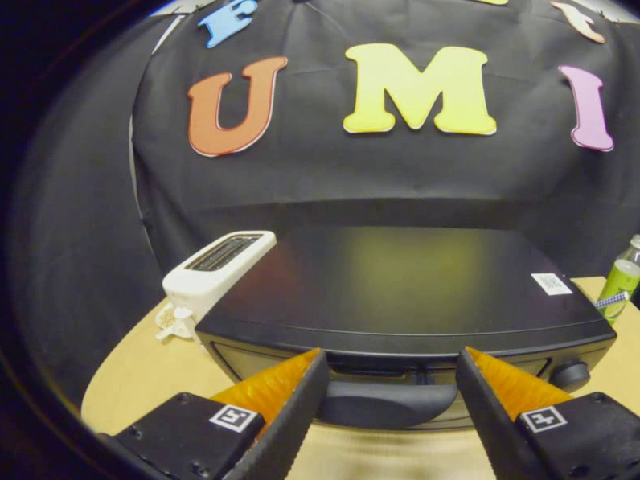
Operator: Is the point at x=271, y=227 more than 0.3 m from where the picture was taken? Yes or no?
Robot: yes
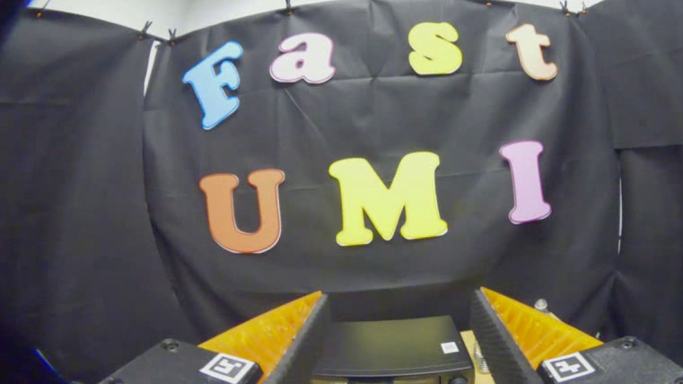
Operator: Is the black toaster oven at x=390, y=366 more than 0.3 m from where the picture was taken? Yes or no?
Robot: yes
